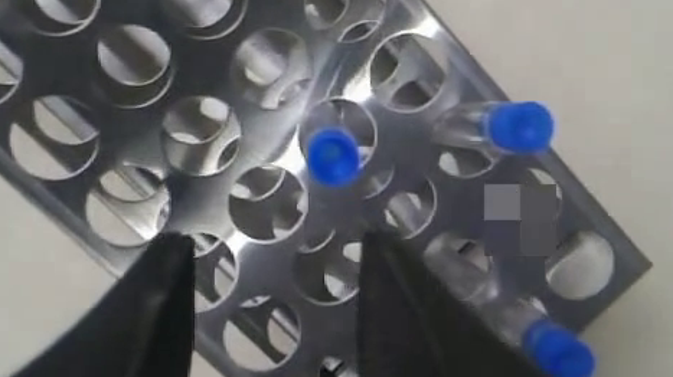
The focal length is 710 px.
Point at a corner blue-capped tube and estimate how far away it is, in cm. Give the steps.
Position in the image: (492, 127)
Endpoints: (494, 102), (494, 151)
Span in the image = 151 - 102 = 49 px
Actual span ≈ 1.2 cm
Depth = focal length · actual span / span in the image = 710 · 1.2 / 49 = 17.4 cm
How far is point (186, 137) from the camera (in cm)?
19.0
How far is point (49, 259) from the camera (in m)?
0.269
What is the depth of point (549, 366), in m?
0.177
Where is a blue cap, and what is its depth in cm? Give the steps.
Position in the image: (520, 127)
Endpoints: (486, 128), (554, 128)
Span in the image = 554 - 486 = 68 px
Actual span ≈ 1.5 cm
Depth = focal length · actual span / span in the image = 710 · 1.5 / 68 = 15.7 cm
